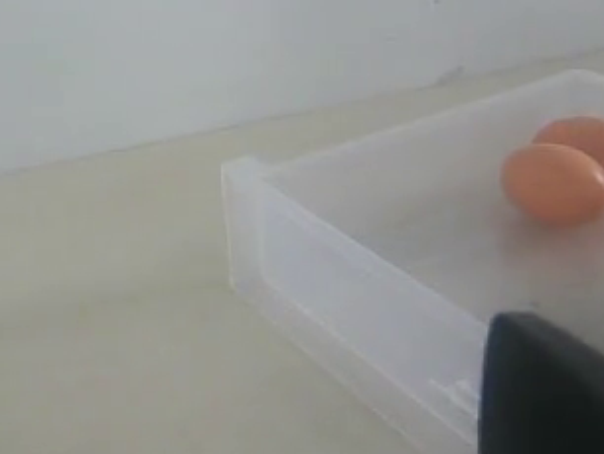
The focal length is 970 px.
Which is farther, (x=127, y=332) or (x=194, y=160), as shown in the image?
(x=194, y=160)

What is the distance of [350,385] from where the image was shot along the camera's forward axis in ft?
1.46

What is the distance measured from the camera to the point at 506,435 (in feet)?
0.38

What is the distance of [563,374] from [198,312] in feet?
1.34

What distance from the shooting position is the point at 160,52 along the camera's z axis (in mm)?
676

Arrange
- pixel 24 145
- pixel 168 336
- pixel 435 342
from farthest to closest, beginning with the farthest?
1. pixel 24 145
2. pixel 168 336
3. pixel 435 342

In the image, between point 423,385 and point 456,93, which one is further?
point 456,93

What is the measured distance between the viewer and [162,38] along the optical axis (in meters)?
0.67

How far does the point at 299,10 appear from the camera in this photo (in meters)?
0.70

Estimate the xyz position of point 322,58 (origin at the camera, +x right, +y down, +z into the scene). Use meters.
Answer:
(0.016, -0.127, 0.729)

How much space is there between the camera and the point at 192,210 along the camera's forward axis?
0.61 meters

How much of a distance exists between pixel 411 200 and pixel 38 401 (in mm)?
234

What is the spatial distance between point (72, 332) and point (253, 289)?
0.10 metres

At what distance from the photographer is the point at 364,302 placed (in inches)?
16.20

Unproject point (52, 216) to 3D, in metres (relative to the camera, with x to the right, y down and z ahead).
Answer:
(-0.160, -0.006, 0.612)

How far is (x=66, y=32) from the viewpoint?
644mm

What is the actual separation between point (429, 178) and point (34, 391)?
24.6 centimetres

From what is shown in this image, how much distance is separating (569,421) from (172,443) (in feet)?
1.11

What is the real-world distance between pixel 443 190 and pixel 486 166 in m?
0.03

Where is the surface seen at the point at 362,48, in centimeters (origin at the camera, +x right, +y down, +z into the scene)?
(4.5, -13.5, 73.8)

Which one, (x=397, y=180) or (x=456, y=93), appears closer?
(x=397, y=180)

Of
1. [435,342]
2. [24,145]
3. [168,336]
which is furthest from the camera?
[24,145]

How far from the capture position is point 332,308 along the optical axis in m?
0.44
